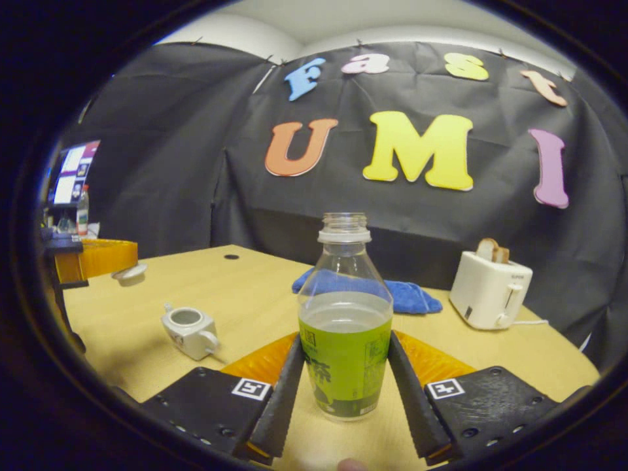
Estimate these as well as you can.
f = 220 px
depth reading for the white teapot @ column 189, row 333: 0.190 m
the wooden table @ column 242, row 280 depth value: 0.527 m
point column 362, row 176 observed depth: 0.671 m
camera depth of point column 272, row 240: 0.852 m
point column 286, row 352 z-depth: 0.106 m
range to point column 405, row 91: 0.597 m
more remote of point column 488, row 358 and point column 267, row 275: point column 267, row 275
